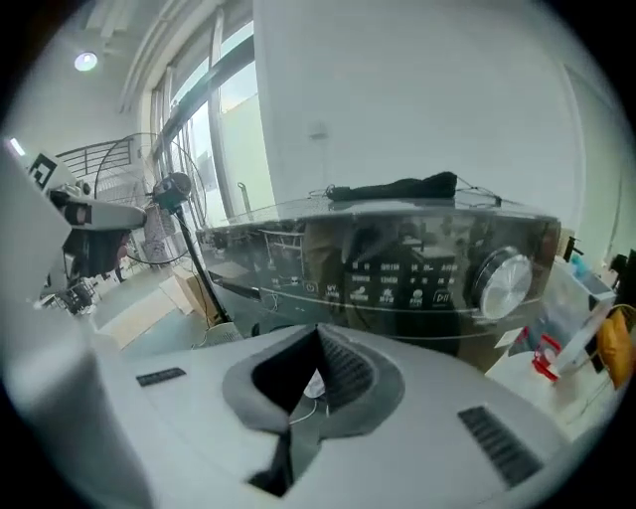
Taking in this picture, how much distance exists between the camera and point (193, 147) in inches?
57.61

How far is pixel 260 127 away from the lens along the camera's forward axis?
108.1 cm

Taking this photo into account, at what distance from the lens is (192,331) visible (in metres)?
0.952

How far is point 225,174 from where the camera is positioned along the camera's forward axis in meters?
1.443

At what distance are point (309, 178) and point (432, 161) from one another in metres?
0.677

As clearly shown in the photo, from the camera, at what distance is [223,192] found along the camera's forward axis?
1.512 meters

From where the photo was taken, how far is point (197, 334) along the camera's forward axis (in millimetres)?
930

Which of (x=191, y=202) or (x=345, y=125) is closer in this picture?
(x=345, y=125)

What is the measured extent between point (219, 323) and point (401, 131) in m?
1.798

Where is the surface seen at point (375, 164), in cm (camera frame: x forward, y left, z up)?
(68.1, -29.8, 44.9)

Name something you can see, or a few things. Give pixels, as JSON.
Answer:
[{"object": "control panel", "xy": [397, 267]}]

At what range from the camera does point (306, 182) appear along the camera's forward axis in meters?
0.860

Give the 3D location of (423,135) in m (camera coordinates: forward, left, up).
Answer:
(0.526, -0.519, 0.565)

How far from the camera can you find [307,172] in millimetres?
832

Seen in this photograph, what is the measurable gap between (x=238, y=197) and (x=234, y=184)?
0.153 meters

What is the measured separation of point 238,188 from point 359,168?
1.340 meters

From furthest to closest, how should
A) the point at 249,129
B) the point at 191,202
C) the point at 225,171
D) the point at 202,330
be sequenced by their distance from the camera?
the point at 191,202, the point at 225,171, the point at 249,129, the point at 202,330

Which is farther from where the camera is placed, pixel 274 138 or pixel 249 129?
pixel 249 129
